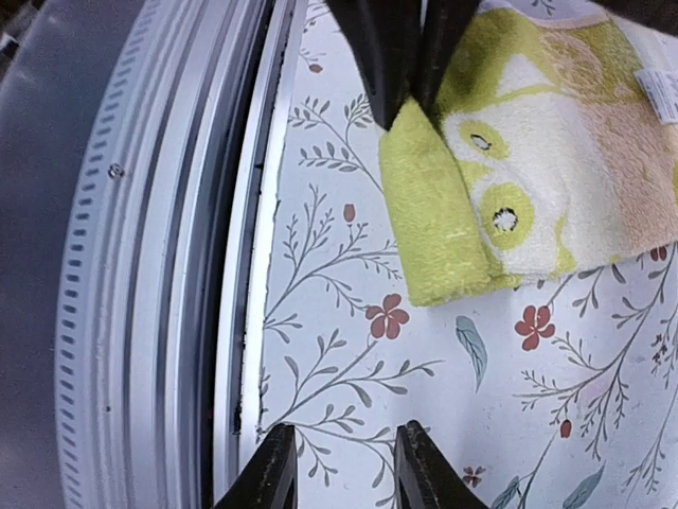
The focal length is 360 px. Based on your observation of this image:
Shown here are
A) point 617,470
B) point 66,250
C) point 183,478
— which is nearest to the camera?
point 617,470

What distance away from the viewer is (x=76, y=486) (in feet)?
0.580

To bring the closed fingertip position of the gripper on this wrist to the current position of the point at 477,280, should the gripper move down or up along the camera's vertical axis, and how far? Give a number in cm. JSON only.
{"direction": "up", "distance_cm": 4.3}

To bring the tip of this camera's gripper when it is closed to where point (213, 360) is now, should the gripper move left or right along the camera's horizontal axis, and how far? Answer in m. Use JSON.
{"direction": "left", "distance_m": 0.073}

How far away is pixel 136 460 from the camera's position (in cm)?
16.9

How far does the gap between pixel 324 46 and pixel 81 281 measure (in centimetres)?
21.7

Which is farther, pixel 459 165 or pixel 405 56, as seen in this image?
pixel 459 165

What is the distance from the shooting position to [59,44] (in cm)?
26.7

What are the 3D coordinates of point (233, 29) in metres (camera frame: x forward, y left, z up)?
(0.206, 0.073, 0.151)

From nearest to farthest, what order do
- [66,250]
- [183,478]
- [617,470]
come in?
[617,470]
[183,478]
[66,250]

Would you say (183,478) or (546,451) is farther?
(183,478)

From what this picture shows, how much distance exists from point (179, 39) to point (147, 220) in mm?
143

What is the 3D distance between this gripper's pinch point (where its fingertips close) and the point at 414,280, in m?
0.056

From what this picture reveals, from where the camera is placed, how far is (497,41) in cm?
13.9

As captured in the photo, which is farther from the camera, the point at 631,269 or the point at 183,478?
the point at 183,478

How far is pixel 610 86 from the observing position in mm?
121

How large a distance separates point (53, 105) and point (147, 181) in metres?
0.210

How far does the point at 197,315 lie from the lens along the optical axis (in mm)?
190

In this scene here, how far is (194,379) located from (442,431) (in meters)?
0.131

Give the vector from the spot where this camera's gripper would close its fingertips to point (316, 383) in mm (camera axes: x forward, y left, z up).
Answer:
(59, 12, -6)

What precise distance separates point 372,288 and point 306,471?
0.091m

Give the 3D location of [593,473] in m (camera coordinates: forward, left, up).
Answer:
(0.112, -0.113, -0.098)

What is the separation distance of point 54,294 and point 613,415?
1.136 feet

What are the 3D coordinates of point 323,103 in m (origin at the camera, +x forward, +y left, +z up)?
(0.177, 0.009, 0.077)

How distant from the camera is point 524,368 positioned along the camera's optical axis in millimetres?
131

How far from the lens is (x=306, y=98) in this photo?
7.08 inches

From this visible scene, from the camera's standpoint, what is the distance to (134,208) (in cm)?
19.7
